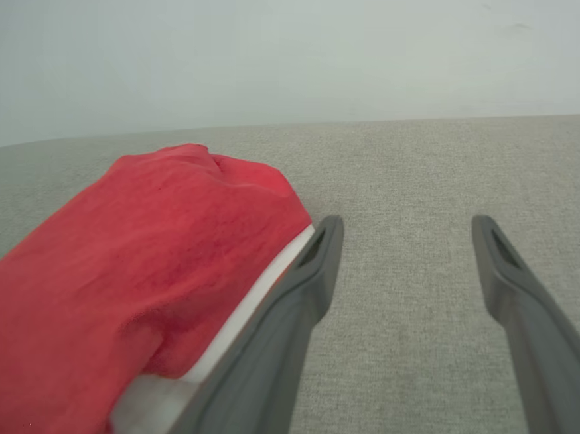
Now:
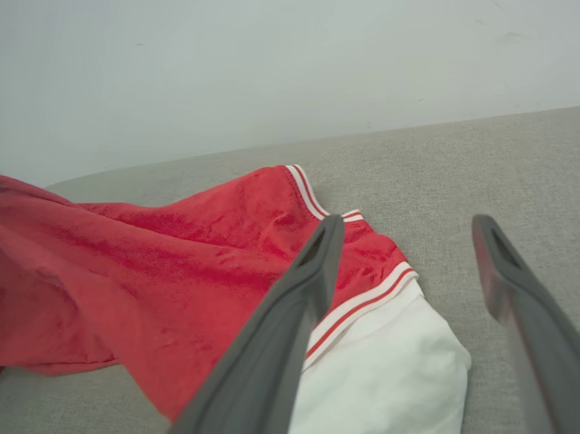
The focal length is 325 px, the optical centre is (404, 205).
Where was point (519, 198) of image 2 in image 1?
[524, 222]
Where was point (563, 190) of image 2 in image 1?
[576, 216]
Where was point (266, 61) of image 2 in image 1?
[240, 28]
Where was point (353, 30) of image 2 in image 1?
[342, 2]
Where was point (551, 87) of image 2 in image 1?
[555, 90]
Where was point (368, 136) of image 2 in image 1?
[350, 126]
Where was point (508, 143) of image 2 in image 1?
[511, 150]
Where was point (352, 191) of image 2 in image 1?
[323, 194]
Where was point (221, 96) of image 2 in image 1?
[186, 64]
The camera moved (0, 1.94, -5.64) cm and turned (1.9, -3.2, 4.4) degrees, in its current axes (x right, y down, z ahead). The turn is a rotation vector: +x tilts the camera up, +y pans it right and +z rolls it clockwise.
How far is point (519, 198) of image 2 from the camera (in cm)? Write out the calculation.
Same point in image 1: (524, 222)
Lens distortion: small
Without the rotation = (524, 222) rotated by (-1.9, 3.2, -4.4) degrees = (547, 223)
Shift in x = 547 - 519 = 28 px
Pixels from centre = 547 - 404 = 143 px
Depth = (focal length · move right - pixels from centre · move ahead) / shift = (325 · 0 - 143 · (-5.64)) / 28 = (0 - (-806.52)) / 28 = 806.52 / 28 = 28.8 cm
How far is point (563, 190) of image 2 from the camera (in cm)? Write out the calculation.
Same point in image 1: (576, 216)
Lens distortion: small
Without the rotation = (576, 216) rotated by (-1.9, 3.2, -4.4) degrees = (601, 213)
Shift in x = 601 - 563 = 38 px
Pixels from centre = 601 - 404 = 197 px
Depth = (focal length · move right - pixels from centre · move ahead) / shift = (325 · 0 - 197 · (-5.64)) / 38 = (0 - (-1111.08)) / 38 = 1111.08 / 38 = 29.2 cm
